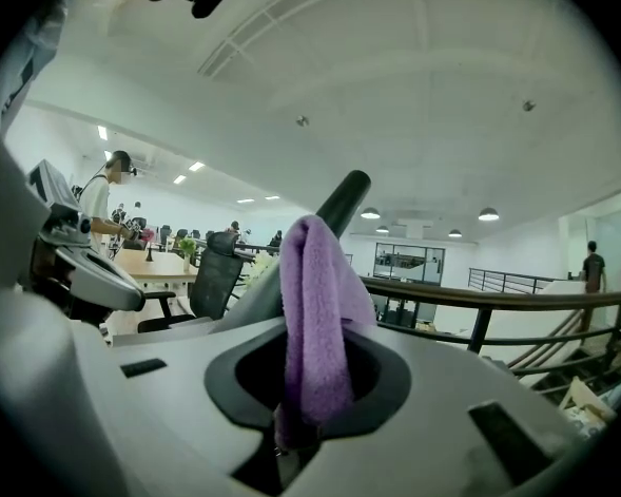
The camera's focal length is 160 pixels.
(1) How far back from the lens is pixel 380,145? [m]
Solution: 2.715 m
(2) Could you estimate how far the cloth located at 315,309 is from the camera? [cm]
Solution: 8.5 cm
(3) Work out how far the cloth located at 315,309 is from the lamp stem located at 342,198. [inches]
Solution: 6.4 in
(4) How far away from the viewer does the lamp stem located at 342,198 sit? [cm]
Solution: 20.7 cm
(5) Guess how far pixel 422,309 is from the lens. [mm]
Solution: 5805 mm
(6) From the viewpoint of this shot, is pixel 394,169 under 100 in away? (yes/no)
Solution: no
